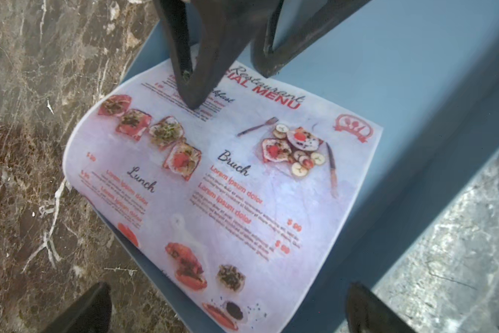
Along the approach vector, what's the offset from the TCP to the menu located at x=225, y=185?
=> Approx. 3.5 cm.
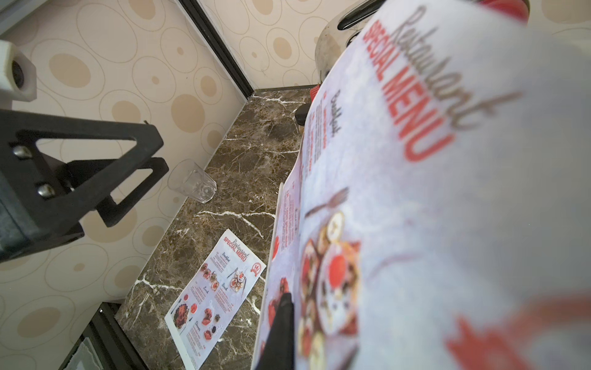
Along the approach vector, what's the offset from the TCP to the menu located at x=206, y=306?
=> Approx. 19.9 cm.
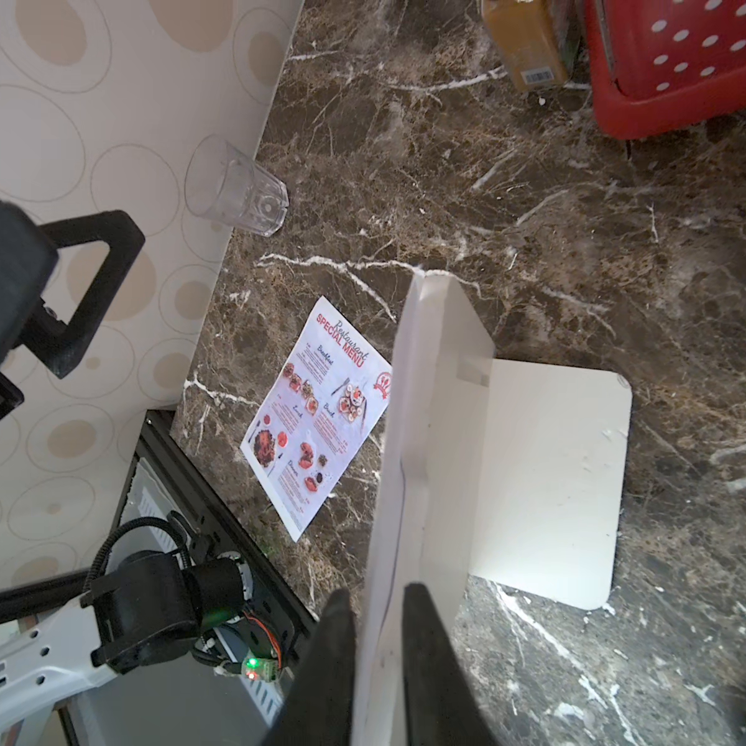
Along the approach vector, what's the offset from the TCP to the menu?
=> Approx. 31.4 cm.
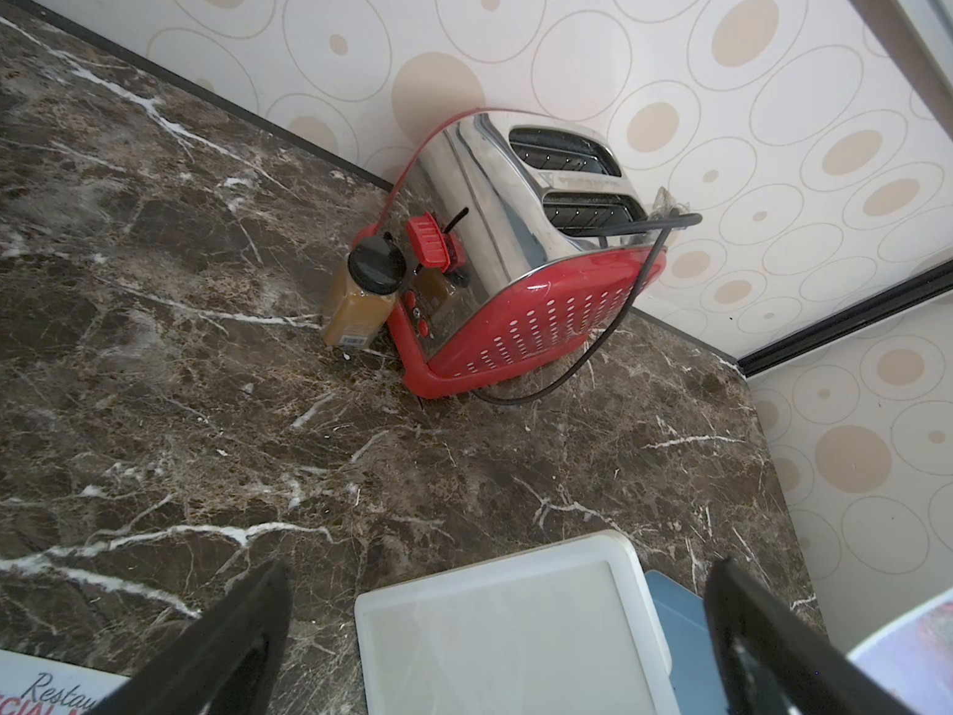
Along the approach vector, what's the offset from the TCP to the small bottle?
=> Approx. 23.8 cm.
